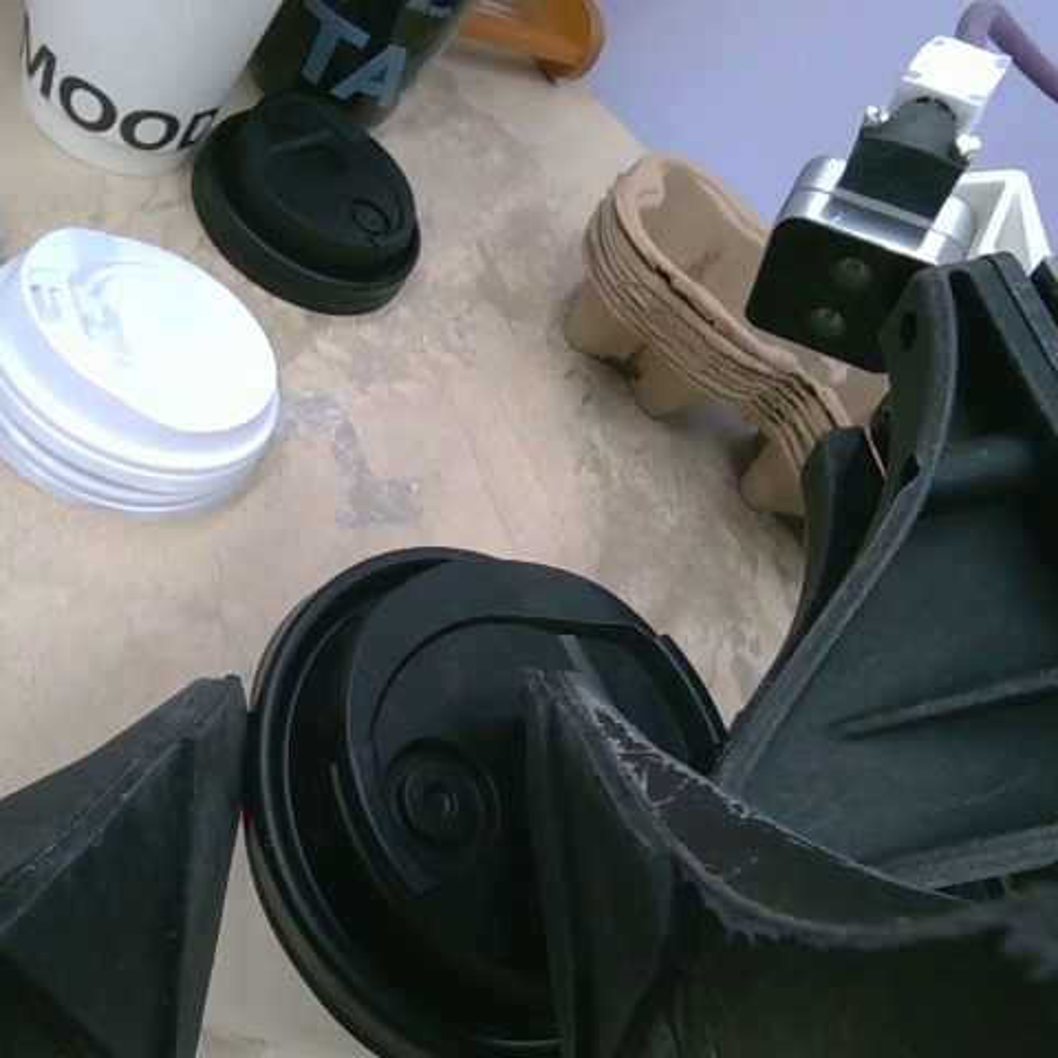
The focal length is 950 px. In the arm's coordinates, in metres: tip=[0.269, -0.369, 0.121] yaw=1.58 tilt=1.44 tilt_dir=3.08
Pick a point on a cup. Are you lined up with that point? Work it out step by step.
Cup: at (133, 65)
Going straight down, the gripper lands at: (387, 698)
Offset right in the image ≈ -0.066 m
Offset up in the image ≈ 0.223 m
Image right, in the arm's axes = (cos(yaw), sin(yaw)) = (cos(1.58), sin(1.58)) = (-0.009, 1.000)
Image up, in the arm's axes = (-sin(yaw), cos(yaw)) = (-1.000, -0.009)
Move = offset right × image right + offset up × image up = -0.066 × (-0.009, 1.000) + 0.223 × (-1.000, -0.009) = (-0.222, -0.068) m
Target = tip + move = (0.269, -0.369) + (-0.222, -0.068) = (0.047, -0.437) m
Distance to move = √((-0.222)² + (-0.068)²) = 0.232 m
Lined up (within 0.02 m)? 0.232 ≥ 0.02, so no
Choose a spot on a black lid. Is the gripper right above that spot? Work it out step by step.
Black lid: at (303, 197)
Going straight down, the gripper lands at: (387, 698)
Offset right in the image ≈ 0.000 m
Offset up in the image ≈ 0.226 m
Image right, in the arm's axes = (cos(yaw), sin(yaw)) = (cos(1.58), sin(1.58)) = (-0.009, 1.000)
Image up, in the arm's axes = (-sin(yaw), cos(yaw)) = (-1.000, -0.009)
Move = offset right × image right + offset up × image up = 0.000 × (-0.009, 1.000) + 0.226 × (-1.000, -0.009) = (-0.226, -0.002) m
Target = tip + move = (0.269, -0.369) + (-0.226, -0.002) = (0.043, -0.371) m
Distance to move = √((-0.226)² + (-0.002)²) = 0.226 m
Lined up (within 0.02 m)? 0.226 ≥ 0.02, so no
